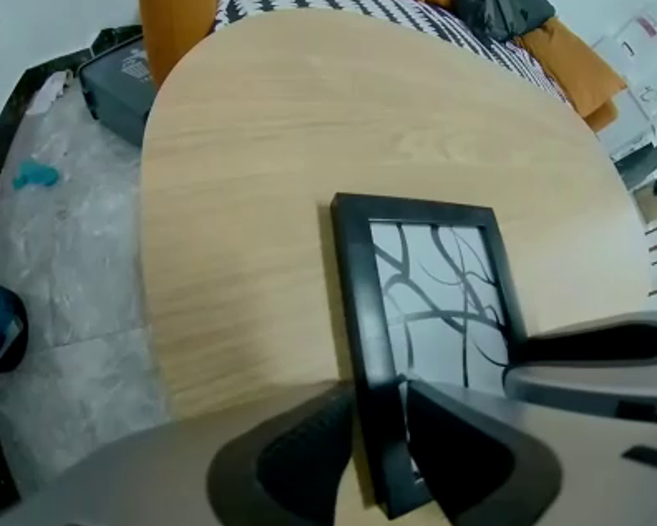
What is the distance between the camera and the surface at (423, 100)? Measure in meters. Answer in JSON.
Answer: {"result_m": 0.179}
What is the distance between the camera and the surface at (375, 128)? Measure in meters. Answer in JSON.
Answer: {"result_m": 0.153}
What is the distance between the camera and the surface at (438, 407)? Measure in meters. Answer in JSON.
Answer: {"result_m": 0.069}
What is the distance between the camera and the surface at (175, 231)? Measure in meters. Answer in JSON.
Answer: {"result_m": 0.106}
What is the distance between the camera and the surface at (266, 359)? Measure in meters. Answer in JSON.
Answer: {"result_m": 0.102}
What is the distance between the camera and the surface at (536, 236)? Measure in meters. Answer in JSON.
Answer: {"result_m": 0.172}
